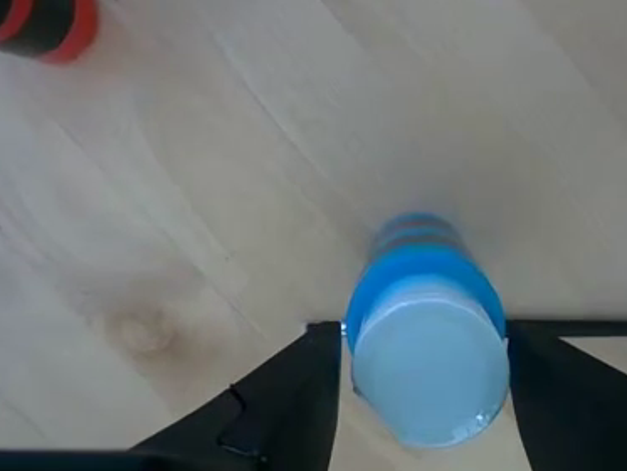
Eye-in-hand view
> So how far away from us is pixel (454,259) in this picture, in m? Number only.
0.111
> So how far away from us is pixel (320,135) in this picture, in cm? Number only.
18.5
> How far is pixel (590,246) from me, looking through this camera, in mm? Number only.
176
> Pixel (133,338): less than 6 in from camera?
Nope
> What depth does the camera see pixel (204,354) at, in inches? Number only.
8.0
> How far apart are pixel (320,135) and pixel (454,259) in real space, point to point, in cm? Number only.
8.8
